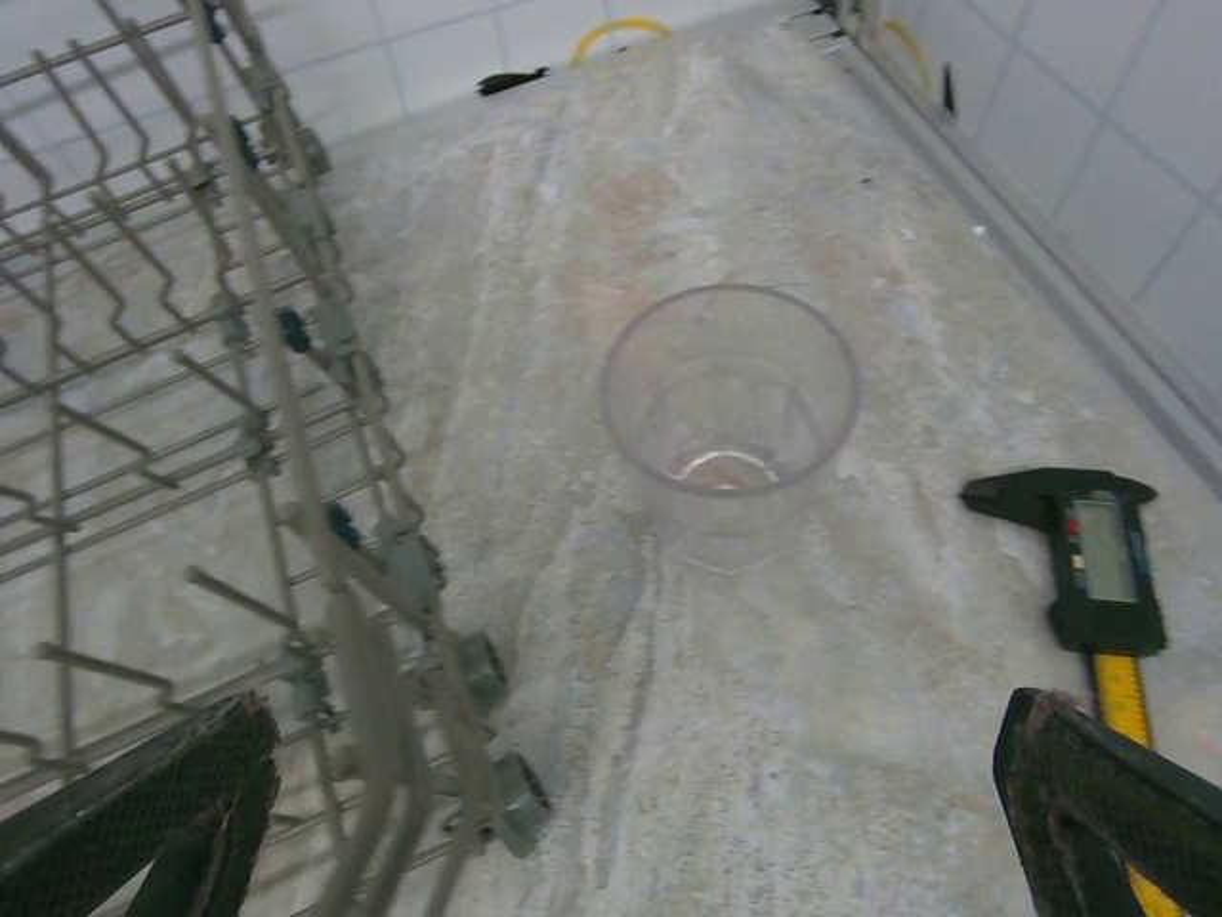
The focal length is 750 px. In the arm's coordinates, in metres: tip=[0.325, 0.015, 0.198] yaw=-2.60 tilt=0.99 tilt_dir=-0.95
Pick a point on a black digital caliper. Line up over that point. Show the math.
Black digital caliper: at (1089, 554)
Going straight down, the gripper lands at: (700, 834)
Gap right in the picture ≈ 0.149 m
Gap up in the picture ≈ 0.090 m
Picture right, in the arm's axes = (cos(yaw), sin(yaw)) = (cos(-2.60), sin(-2.60)) = (-0.857, -0.516)
Picture up, in the arm's axes = (-sin(yaw), cos(yaw)) = (0.516, -0.857)
Move = gap right * picture right + gap up * picture up = 0.149 * (-0.857, -0.516) + 0.090 * (0.516, -0.857) = (-0.081, -0.154) m
Target = tip + move = (0.325, 0.015) + (-0.081, -0.154) = (0.244, -0.139) m
Distance to move = sqrt((-0.081)^2 + (-0.154)^2) = 0.174 m
Already lined up (within 0.02 m)? 0.174 >= 0.02, so no
